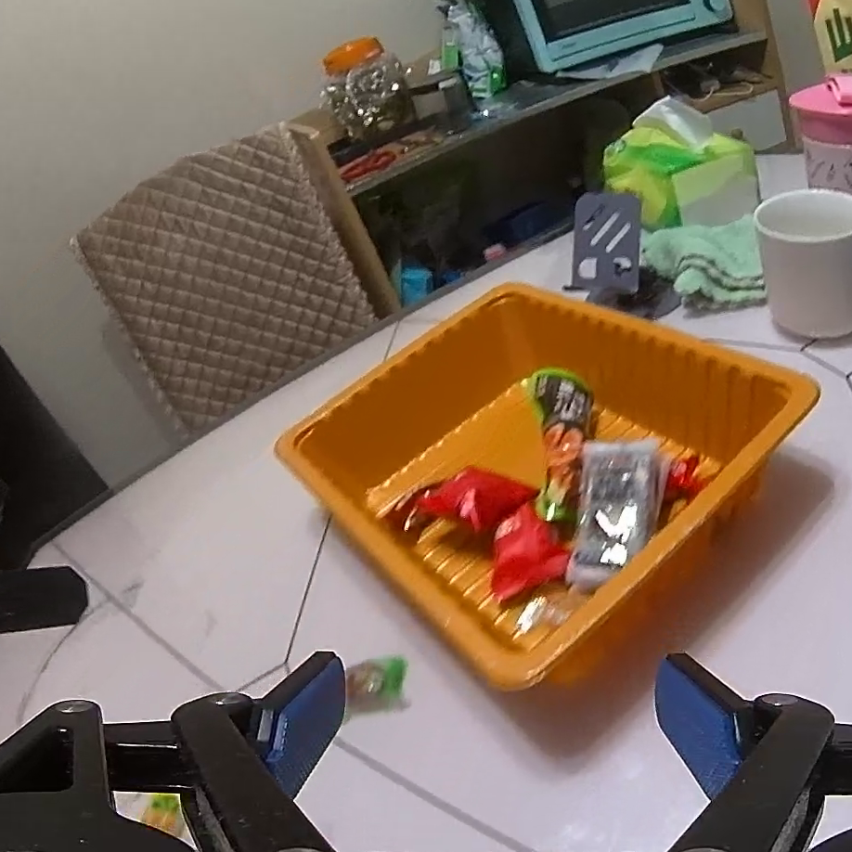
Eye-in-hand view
1. which is smaller irl, the red candy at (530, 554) or the orange tray at (443, 407)
the red candy
2. Going from the red candy at (530, 554) to the orange tray at (443, 407), what are the camera-frame left/right, up/down and forward/back distances? I need it in mm.
left 56 mm, up 94 mm, forward 131 mm
3. To get the green-wrapped snack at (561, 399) to the red candy, which way does it have to go in the frame: down or up?
down
